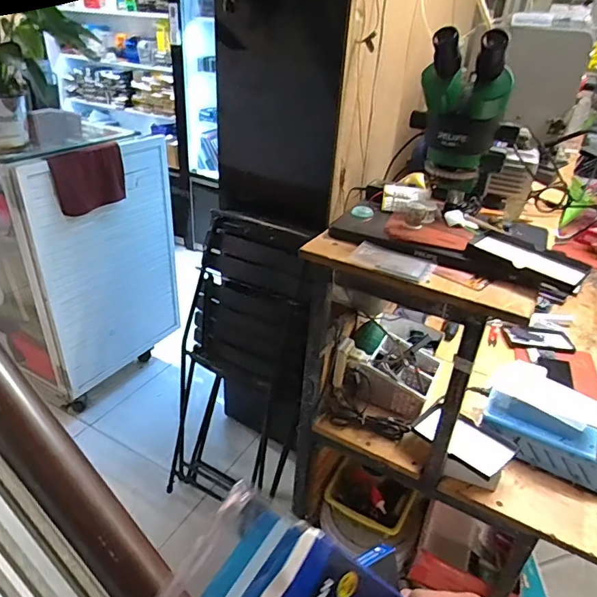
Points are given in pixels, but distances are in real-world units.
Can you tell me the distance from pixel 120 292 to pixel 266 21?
115.3 centimetres

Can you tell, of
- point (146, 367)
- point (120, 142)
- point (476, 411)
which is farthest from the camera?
point (146, 367)

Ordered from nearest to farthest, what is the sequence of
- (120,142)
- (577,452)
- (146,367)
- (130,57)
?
(577,452) < (120,142) < (146,367) < (130,57)

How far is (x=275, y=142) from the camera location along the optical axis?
207.4 centimetres

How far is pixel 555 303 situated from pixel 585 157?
589 millimetres

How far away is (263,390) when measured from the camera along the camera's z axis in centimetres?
138.6

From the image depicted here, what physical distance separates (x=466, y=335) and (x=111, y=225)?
1.31 meters

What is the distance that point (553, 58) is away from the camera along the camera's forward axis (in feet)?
3.62

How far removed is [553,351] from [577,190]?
0.44m

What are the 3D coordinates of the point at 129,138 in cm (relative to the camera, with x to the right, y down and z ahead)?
(-57.0, -54.0, 158.3)

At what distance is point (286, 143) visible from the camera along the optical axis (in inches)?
81.52

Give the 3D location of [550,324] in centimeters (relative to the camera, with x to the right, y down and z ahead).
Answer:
(71.9, 7.3, 134.6)

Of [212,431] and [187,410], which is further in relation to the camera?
[212,431]

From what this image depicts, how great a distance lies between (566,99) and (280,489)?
144.9 centimetres

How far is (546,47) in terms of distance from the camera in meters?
1.11

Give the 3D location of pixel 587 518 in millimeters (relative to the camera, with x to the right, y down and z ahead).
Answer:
(513, 391, 834)

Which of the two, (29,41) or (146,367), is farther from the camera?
(146,367)

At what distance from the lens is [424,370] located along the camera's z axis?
109.7 cm

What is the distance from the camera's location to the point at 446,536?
1084 millimetres

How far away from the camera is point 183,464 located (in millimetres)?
1634

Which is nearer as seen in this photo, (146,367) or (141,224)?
(141,224)

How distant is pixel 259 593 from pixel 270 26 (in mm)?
1923

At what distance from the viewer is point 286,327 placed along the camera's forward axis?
1.27 meters
